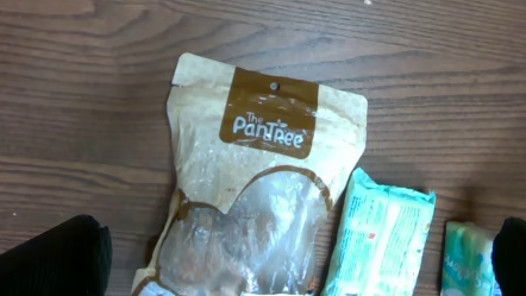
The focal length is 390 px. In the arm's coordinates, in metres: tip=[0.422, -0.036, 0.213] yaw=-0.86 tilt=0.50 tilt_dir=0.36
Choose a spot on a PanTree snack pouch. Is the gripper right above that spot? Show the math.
PanTree snack pouch: pixel (270, 131)
Spot straight below the gripper: (240, 152)
Offset right in the image ~ 0.022 m
Offset up in the image ~ 0.015 m
Image right, in the arm's axes = (cos(yaw), sin(yaw)) = (cos(-0.86), sin(-0.86)) = (0.652, -0.758)
Image up, in the arm's axes = (-sin(yaw), cos(yaw)) = (0.758, 0.652)
Move = offset right * image right + offset up * image up = 0.022 * (0.652, -0.758) + 0.015 * (0.758, 0.652) = (0.026, -0.007) m
Target = tip + move = (0.422, -0.036) + (0.026, -0.007) = (0.448, -0.043) m
Distance to move = sqrt(0.026**2 + (-0.007)**2) = 0.027 m
Lined up (within 0.02 m)? 0.027 >= 0.02, so no
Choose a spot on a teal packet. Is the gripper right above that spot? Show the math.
Teal packet: pixel (387, 216)
Spot straight below the gripper: (240, 152)
Offset right in the image ~ 0.116 m
Offset up in the image ~ -0.052 m
Image right, in the arm's axes = (cos(yaw), sin(yaw)) = (cos(-0.86), sin(-0.86)) = (0.652, -0.758)
Image up, in the arm's axes = (-sin(yaw), cos(yaw)) = (0.758, 0.652)
Move = offset right * image right + offset up * image up = 0.116 * (0.652, -0.758) + (-0.052) * (0.758, 0.652) = (0.036, -0.122) m
Target = tip + move = (0.422, -0.036) + (0.036, -0.122) = (0.458, -0.158) m
Distance to move = sqrt(0.036**2 + (-0.122)**2) = 0.127 m
Lined up (within 0.02 m)? 0.127 >= 0.02, so no
